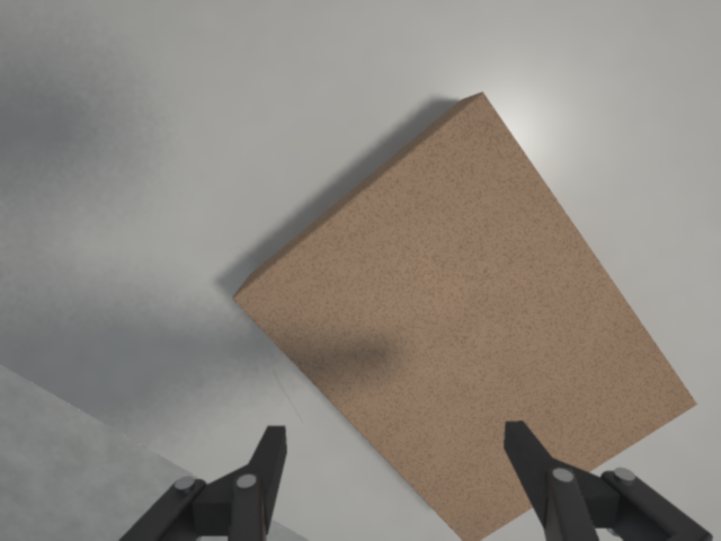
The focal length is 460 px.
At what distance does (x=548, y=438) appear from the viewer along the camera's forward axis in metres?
0.243

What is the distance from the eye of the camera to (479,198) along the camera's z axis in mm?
207

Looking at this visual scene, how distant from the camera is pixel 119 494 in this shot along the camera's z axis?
1097mm

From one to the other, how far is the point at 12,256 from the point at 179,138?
118mm

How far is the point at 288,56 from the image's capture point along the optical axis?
0.228 metres

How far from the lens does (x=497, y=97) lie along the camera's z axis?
0.235 meters

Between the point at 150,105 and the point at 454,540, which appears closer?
the point at 150,105

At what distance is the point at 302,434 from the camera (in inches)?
11.36

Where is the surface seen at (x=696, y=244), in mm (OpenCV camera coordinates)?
(190, -15, 258)

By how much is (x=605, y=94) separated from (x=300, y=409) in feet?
0.808

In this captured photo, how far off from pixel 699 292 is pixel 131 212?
12.83 inches

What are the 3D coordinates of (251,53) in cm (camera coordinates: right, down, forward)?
(-5.4, -10.8, 22.7)

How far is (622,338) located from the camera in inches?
8.95

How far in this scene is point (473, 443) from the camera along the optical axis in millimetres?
243

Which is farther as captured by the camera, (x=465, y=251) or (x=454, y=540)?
(x=454, y=540)

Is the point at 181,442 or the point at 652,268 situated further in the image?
the point at 181,442

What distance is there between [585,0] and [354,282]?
0.178 m
